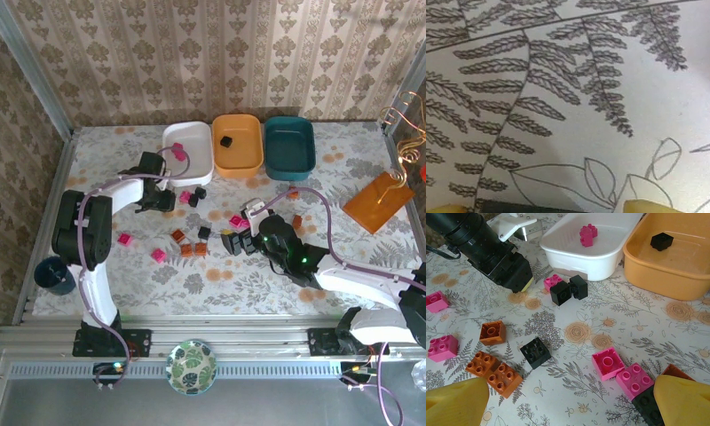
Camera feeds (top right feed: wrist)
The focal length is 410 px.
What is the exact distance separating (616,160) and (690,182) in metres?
0.019

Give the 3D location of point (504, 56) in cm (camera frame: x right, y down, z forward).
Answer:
(-1.4, -1.1, 9.1)

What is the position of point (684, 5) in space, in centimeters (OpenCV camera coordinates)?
(2.6, -2.3, 9.3)

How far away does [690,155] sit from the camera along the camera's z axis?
10.0 cm

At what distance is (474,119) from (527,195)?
22mm

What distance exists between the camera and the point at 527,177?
0.096 meters

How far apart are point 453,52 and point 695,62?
5.5 cm

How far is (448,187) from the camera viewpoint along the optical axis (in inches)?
3.73

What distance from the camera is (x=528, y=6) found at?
89 millimetres

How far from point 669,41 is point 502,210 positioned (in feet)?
0.174

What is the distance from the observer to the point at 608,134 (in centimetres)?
9.7

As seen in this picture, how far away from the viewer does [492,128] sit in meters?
0.093

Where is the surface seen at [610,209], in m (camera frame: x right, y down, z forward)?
(0.010, 0.024, 0.100)

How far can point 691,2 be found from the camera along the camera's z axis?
0.093 m

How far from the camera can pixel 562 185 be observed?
9.8 centimetres

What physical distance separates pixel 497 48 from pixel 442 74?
1.4 cm

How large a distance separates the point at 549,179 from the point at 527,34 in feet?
0.111

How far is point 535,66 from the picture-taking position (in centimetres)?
9.2
